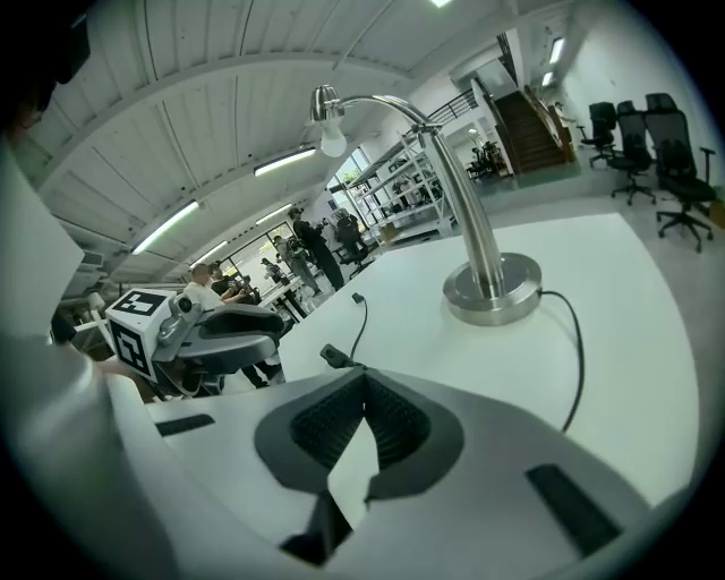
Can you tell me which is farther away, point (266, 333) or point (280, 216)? point (280, 216)
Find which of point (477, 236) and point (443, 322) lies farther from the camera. point (443, 322)
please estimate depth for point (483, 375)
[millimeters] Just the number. 143
